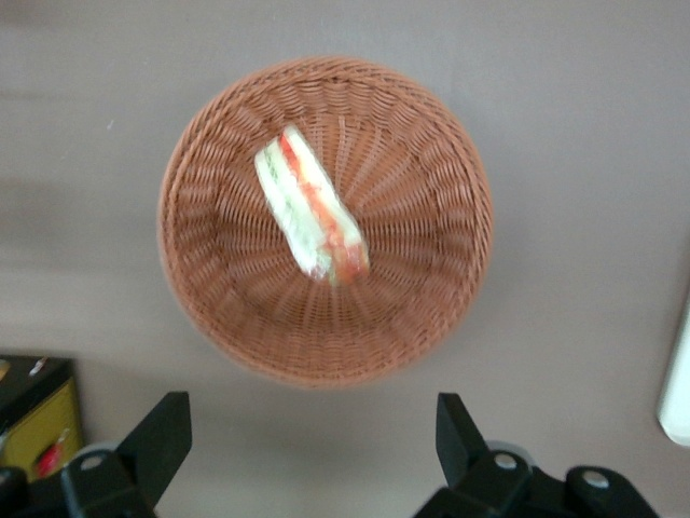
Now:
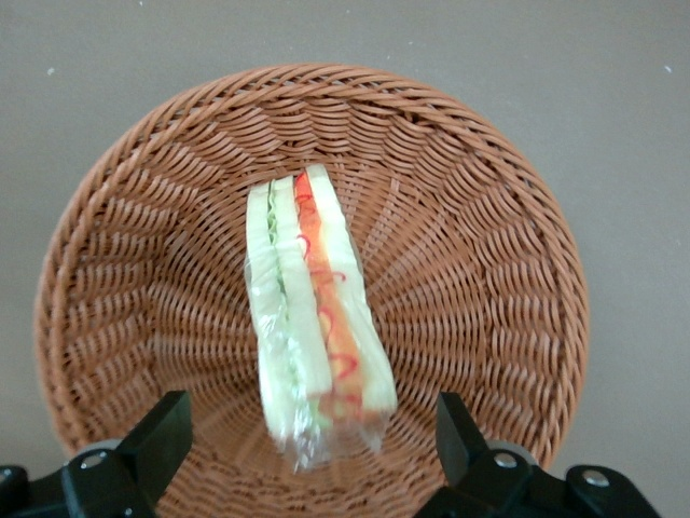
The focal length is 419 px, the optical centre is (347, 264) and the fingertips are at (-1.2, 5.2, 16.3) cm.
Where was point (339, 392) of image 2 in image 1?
[332, 244]
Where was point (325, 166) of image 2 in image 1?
[294, 127]
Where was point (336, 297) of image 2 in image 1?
[319, 200]
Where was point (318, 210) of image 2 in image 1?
[297, 156]
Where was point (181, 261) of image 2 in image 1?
[229, 216]
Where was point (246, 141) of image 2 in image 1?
[241, 129]
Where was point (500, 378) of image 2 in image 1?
[449, 224]
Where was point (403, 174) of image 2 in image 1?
[344, 114]
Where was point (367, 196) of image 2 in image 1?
[326, 137]
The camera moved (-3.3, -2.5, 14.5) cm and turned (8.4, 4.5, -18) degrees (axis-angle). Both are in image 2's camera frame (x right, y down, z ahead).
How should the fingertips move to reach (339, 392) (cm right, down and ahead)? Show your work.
Match in image 1: (332, 244)
Lens distortion: small
With the camera's turn undone = (332, 244) rotated by (-8.4, -4.5, 18) degrees = (297, 296)
Parallax in y = 296 - 392 = -96 px
Pixels from centre = 296 - 264 = 32 px
Depth = (focal length * move down - pixels from centre * move ahead) / parallax = (419 * (-2.5) - 32 * 14.5) / (-96) = (-1047.5 - 464) / (-96) = -1511.5 / (-96) = 15.7 cm
Right of the camera = (x - centre x) * depth / focal length = (339 - 347) * 15.7 / 419 = -0.3 cm
Down from the camera = (y - centre y) * depth / focal length = (392 - 264) * 15.7 / 419 = 4.8 cm
From the fingertips = (right, down, depth) - fingertips = (-0.3, 4.8, 15.7) - (-1.2, 5.2, 16.3) = (0.9, -0.4, -0.6) cm
Would closing now pinch that exact spot? yes
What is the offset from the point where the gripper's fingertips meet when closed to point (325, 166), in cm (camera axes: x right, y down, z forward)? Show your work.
Match in image 1: (294, 127)
Lens distortion: small
With the camera's turn undone = (294, 127) rotated by (-8.4, -4.5, 18) degrees = (298, 176)
Parallax in x = 298 - 325 = -27 px
Pixels from centre = 298 - 347 = -49 px
Depth = (focal length * move right - pixels from centre * move ahead) / parallax = (419 * (-3.3) - (-49) * 14.5) / (-27) = (-1382.7 - (-710.5)) / (-27) = -672.2 / (-27) = 24.9 cm
Right of the camera = (x - centre x) * depth / focal length = (325 - 347) * 24.9 / 419 = -1.3 cm
Down from the camera = (y - centre y) * depth / focal length = (166 - 264) * 24.9 / 419 = -5.8 cm
From the fingertips = (right, down, depth) - fingertips = (-1.3, -5.8, 24.9) - (-1.2, 5.2, 16.3) = (-0.1, -11.0, 8.6) cm
Would closing now pinch that exact spot? no
